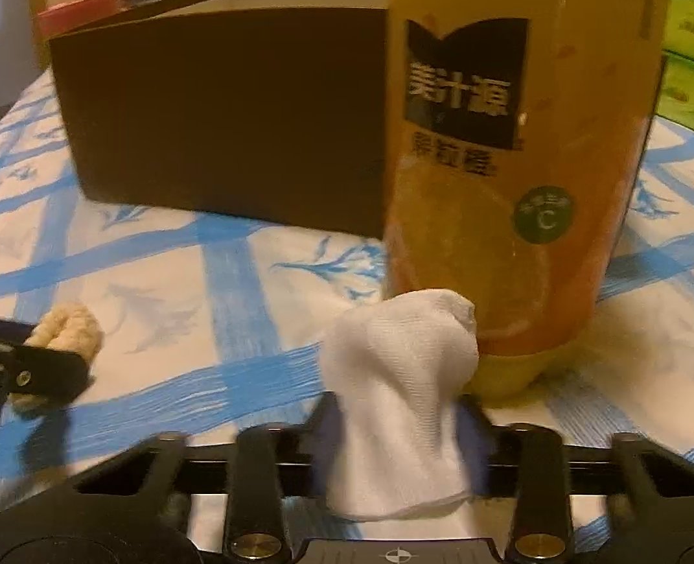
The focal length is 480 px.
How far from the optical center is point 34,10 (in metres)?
1.271

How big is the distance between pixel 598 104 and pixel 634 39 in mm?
21

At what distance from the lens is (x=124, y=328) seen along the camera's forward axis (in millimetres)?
205

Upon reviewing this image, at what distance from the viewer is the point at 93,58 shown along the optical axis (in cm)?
23.0

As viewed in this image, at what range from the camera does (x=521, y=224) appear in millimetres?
126

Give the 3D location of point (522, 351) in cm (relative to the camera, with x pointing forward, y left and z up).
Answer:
(15.6, -5.9, -2.4)

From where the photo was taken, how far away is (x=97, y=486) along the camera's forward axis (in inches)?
2.79

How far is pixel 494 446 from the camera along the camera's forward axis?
0.090 meters

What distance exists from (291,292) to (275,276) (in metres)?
0.015

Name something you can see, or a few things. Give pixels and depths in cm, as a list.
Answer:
- orange juice bottle (514, 101): 10.7 cm
- white sock (400, 359): 12.4 cm
- scrunchie (71, 328): 18.6 cm

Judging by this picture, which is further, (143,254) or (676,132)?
(676,132)

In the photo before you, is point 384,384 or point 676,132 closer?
point 384,384

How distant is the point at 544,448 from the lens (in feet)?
0.271

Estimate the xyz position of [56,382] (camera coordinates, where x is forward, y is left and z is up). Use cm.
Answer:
(15.9, 11.2, -3.7)

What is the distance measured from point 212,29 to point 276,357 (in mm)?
153

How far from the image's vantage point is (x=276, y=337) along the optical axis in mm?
200

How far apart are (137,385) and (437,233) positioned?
0.426ft

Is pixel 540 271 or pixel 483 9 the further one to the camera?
pixel 540 271
